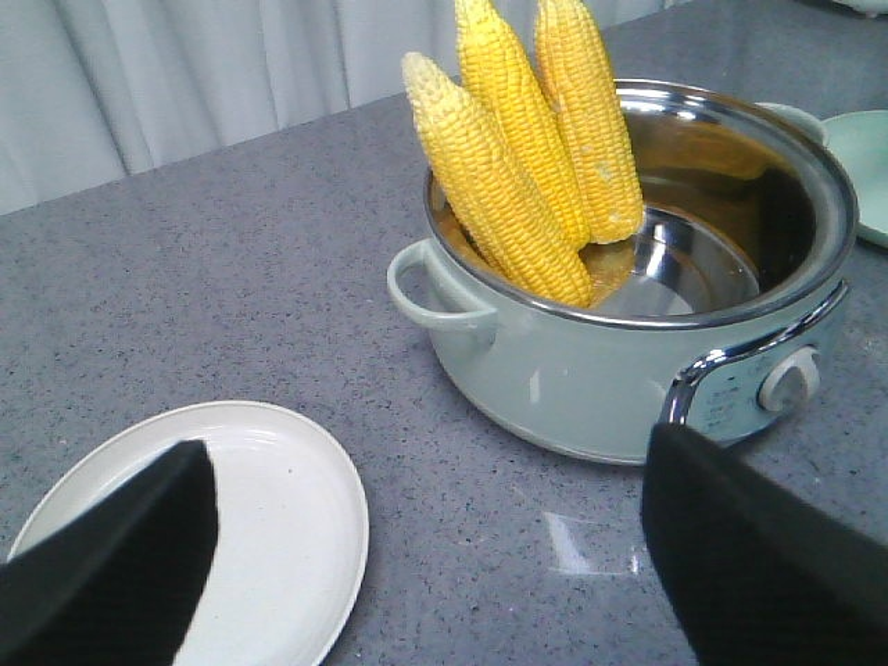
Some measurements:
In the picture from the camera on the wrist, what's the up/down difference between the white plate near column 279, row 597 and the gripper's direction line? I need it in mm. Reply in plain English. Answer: From the hand camera's perspective, the white plate near column 279, row 597 is offset from the gripper centerline by 210 millimeters down.
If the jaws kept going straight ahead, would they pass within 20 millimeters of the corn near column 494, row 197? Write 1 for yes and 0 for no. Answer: 0
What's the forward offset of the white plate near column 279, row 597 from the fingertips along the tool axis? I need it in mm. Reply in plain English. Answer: Along the tool axis, the white plate near column 279, row 597 sits beyond the tool tip by 184 millimeters.
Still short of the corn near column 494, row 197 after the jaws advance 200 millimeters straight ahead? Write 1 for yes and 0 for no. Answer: 1
